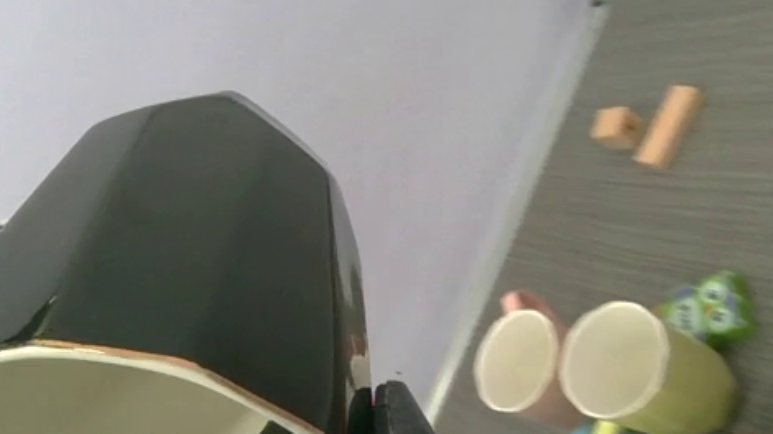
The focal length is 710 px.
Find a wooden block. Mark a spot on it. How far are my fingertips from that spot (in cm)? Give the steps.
Where the fingertips would meet: pixel (353, 396), depth: about 14.9 cm
Wooden block: pixel (680, 107), depth: about 62.9 cm
Ahead = object depth - fingertip depth = 62.9 - 14.9 = 48.0 cm
Right of the fingertips: about 28.0 cm
Down from the fingertips: about -19.8 cm
Distance = sqrt(ahead^2 + right^2 + down^2) = sqrt(48.0^2 + 28.0^2 + (-19.8)^2) = 59.0 cm
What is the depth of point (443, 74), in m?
0.799
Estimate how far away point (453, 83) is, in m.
0.808
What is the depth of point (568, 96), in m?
0.787
